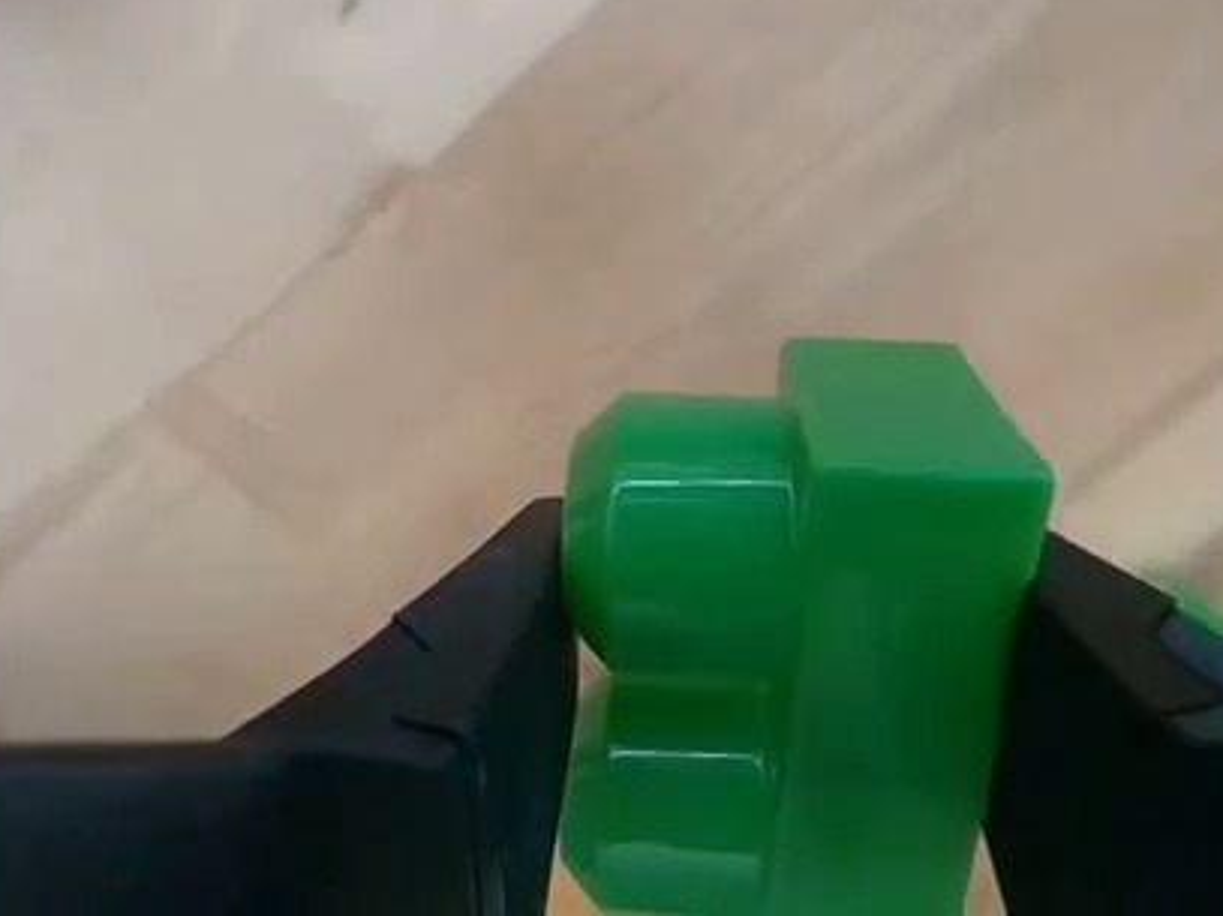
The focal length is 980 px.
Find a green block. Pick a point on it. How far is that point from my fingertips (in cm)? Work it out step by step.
Where the fingertips would meet: pixel (729, 556), depth ≈ 11.0 cm
Green block: pixel (806, 524), depth ≈ 7.7 cm
Ahead = object depth - fingertip depth = 7.7 - 11.0 = -3.3 cm
Right of the fingertips ≈ 0.3 cm
Down from the fingertips ≈ -0.8 cm
Straight-line distance = sqrt(ahead^2 + right^2 + down^2) = sqrt((-3.3)^2 + 0.3^2 + (-0.8)^2) = 3.4 cm
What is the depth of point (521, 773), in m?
0.069
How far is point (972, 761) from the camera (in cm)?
8.3
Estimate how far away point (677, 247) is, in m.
0.245
